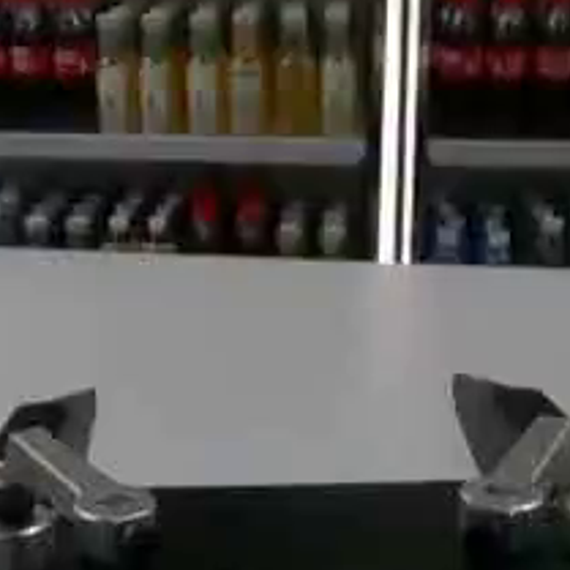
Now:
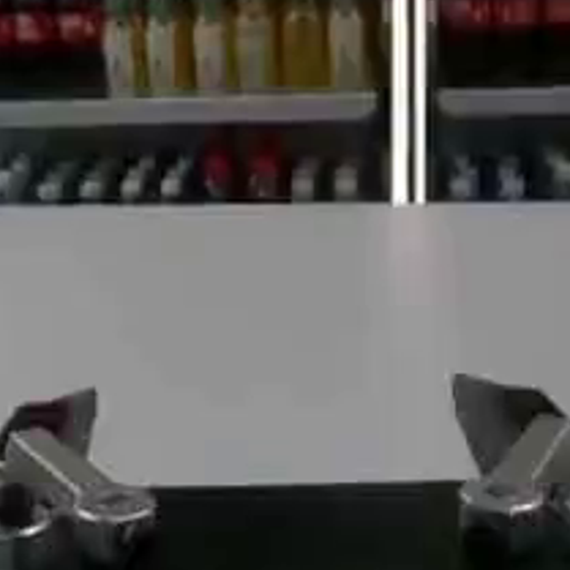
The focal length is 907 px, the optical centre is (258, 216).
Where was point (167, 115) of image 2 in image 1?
[158, 153]
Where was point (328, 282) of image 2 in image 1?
[307, 344]
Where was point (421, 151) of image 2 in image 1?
[409, 199]
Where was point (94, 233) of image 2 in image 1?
[76, 281]
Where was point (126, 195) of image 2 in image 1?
[113, 230]
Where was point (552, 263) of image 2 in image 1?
[530, 333]
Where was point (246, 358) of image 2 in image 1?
[221, 423]
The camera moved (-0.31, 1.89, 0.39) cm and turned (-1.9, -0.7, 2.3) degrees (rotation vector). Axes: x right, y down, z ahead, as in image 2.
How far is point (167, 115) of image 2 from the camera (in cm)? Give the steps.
Match in image 1: (158, 153)
Lens distortion: small
Without the rotation = (158, 153) rotated by (1.9, 0.7, -2.3) degrees = (166, 127)
Disparity in y = 127 − 115 = 12 px
Pixels from centre = 127 − 216 = -89 px
Depth = (focal length × move down − pixels from centre × move ahead) / disparity = (907 × 1.89 − (-89) × 0.39) / 12 = (1714.23 − (-34.71)) / 12 = 1748.94 / 12 = 145.7 cm
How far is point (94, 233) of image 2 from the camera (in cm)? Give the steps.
Match in image 1: (76, 281)
Lens distortion: small
Without the rotation = (76, 281) rotated by (1.9, 0.7, -2.3) degrees = (90, 258)
Disparity in y = 258 − 233 = 25 px
Pixels from centre = 258 − 216 = 42 px
Depth = (focal length × move down − pixels from centre × move ahead) / disparity = (907 × 1.89 − 42 × 0.39) / 25 = (1714.23 − 16.38) / 25 = 1697.85 / 25 = 67.9 cm
